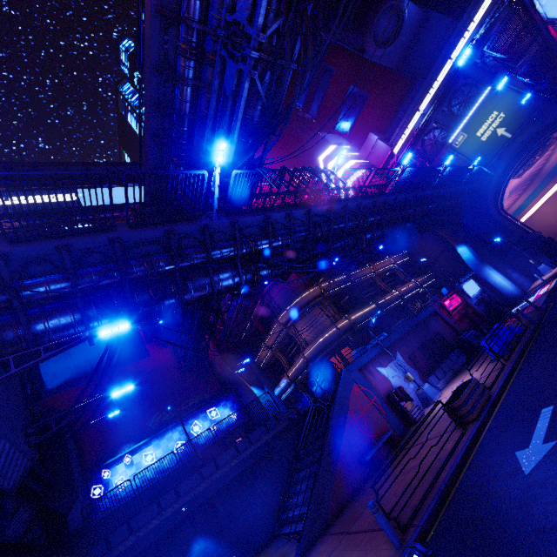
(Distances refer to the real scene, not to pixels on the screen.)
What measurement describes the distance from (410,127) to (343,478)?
143 feet

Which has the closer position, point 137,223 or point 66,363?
point 137,223

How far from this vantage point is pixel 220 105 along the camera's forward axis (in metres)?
12.9

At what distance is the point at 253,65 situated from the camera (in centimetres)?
1085

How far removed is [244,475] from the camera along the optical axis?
57.1 ft

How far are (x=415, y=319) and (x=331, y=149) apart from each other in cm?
3807

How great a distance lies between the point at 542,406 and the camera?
8.45 m

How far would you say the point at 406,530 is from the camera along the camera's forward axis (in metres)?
7.45

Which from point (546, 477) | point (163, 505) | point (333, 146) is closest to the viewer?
point (546, 477)

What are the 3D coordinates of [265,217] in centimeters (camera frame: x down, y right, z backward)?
(-310, -64, -1405)

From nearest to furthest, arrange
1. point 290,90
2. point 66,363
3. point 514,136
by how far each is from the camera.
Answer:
point 66,363
point 514,136
point 290,90

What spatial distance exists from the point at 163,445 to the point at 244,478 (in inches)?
351

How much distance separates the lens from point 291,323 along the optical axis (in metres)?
29.5

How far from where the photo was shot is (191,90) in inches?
514

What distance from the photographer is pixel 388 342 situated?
66.4ft

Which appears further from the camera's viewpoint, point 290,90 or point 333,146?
point 290,90

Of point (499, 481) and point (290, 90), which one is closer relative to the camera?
point (499, 481)

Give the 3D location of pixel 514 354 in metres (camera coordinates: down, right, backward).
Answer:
(3.84, 11.92, -14.05)

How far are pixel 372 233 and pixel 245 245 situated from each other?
37.5ft

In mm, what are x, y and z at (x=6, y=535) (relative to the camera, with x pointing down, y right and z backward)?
(10374, -10971, -11234)

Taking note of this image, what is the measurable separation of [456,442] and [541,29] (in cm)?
2495

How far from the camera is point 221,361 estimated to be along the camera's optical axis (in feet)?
102

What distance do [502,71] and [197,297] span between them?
134 feet
